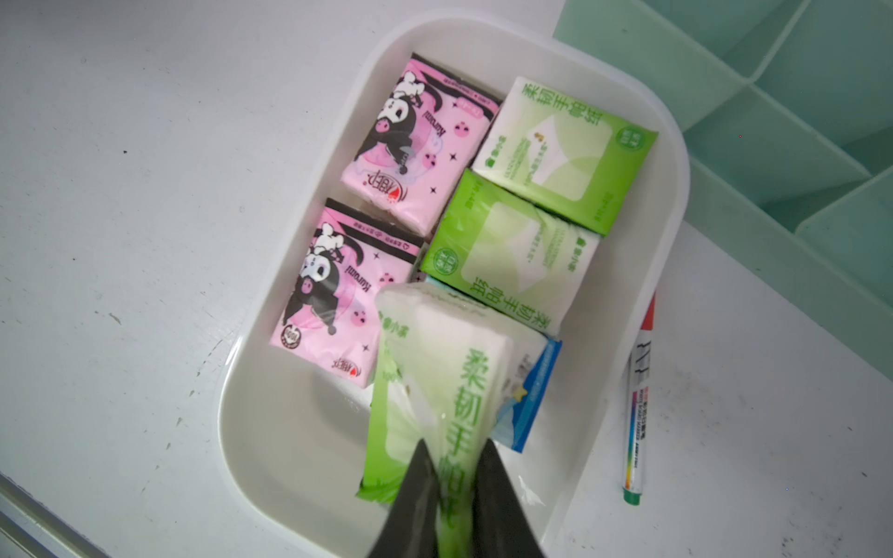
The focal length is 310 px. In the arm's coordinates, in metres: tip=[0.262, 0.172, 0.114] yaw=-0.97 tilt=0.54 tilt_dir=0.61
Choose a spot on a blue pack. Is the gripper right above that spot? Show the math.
Blue pack: pixel (532, 386)
Going straight down, the gripper lands at: (448, 456)
Gap right in the picture: about 0.040 m
Gap up in the picture: about 0.008 m
Picture right, in the arm's axes = (cos(yaw), sin(yaw)) = (cos(-0.97), sin(-0.97)) = (0.565, -0.825)
Picture up, in the arm's axes = (-sin(yaw), cos(yaw)) = (0.825, 0.565)
Move = gap right * picture right + gap up * picture up = 0.040 * (0.565, -0.825) + 0.008 * (0.825, 0.565) = (0.029, -0.028) m
Target = tip + move = (0.262, 0.172) + (0.029, -0.028) = (0.291, 0.144) m
Length of the move = sqrt(0.029^2 + (-0.028)^2) = 0.040 m
Lined up (within 0.02 m)? 0.040 >= 0.02, so no
